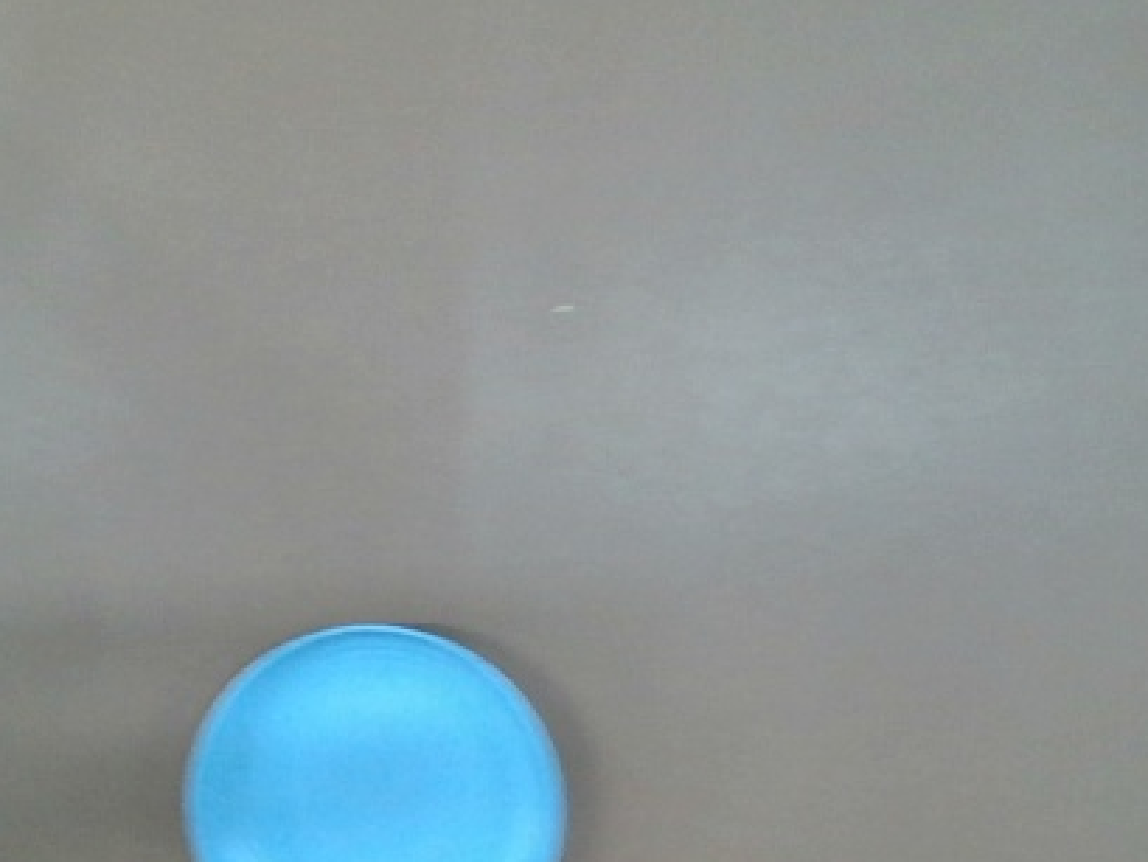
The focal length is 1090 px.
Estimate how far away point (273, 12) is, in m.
0.567
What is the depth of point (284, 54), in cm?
56.8
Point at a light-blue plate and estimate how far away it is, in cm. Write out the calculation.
Position in the image: (374, 796)
Opposite edges: (186, 808), (562, 808)
Apparent size = 562 − 186 = 376 px
Physical size ≈ 19.8 cm
Distance = focal length × physical size / apparent size = 1090 × 19.8 / 376 = 57.4 cm
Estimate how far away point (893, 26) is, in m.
0.554
